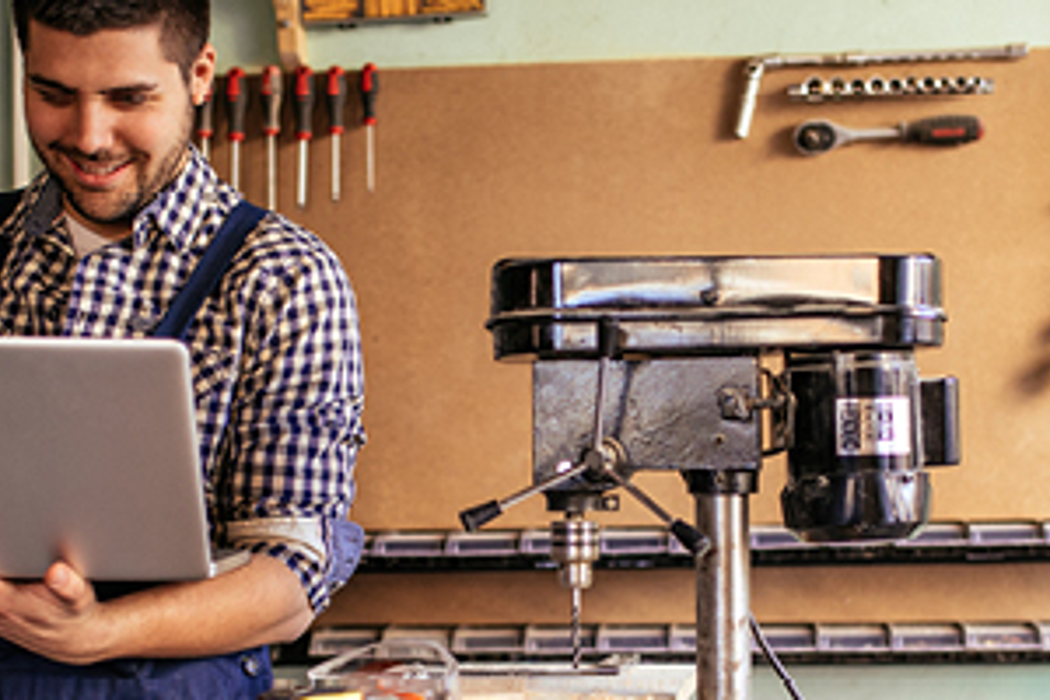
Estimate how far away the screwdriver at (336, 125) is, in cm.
309.1
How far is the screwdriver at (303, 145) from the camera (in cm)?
312.3
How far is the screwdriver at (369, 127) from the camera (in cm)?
310.0
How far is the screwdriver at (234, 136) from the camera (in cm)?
310.9
